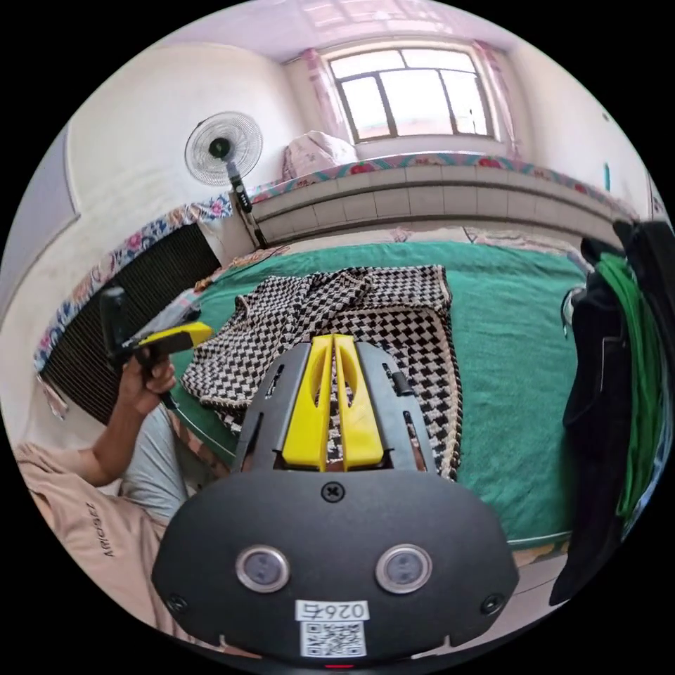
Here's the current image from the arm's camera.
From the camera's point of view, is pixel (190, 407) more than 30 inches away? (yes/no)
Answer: no
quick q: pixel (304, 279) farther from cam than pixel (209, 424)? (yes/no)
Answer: yes
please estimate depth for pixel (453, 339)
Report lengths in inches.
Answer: 13.9 inches
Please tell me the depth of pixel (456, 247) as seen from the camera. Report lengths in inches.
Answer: 22.6 inches
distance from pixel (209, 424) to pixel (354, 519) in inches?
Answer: 18.4 inches
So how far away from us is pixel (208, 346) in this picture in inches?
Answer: 20.7 inches
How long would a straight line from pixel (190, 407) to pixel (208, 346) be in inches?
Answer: 7.5 inches
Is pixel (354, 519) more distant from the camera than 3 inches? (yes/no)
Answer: no
